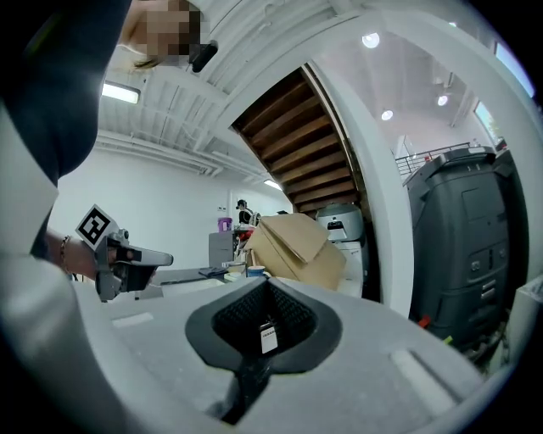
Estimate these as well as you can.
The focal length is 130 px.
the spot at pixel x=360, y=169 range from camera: 1.97 meters
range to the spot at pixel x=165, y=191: 2.01 meters
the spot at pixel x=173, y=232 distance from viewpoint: 2.02 meters
